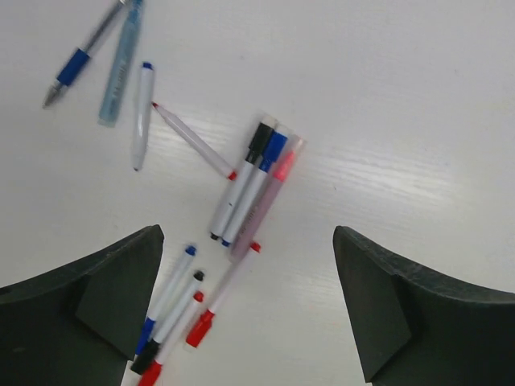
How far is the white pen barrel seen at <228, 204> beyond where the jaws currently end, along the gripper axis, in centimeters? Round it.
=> About 8 centimeters
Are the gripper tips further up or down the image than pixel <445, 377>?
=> Up
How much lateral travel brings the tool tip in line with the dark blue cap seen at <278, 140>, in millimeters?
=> Right: 21 millimeters
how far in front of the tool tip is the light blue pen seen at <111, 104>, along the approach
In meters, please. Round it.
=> About 0.13 meters
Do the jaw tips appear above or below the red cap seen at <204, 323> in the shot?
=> Above
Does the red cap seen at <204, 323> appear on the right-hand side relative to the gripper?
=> No
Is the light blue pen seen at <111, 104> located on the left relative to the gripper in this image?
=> Yes
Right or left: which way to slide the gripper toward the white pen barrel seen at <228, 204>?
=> Left
